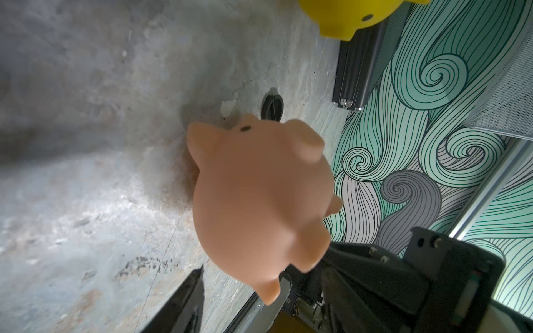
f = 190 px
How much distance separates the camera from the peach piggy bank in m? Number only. 0.107
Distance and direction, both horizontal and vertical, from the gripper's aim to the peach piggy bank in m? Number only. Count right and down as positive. 0.002, -0.026
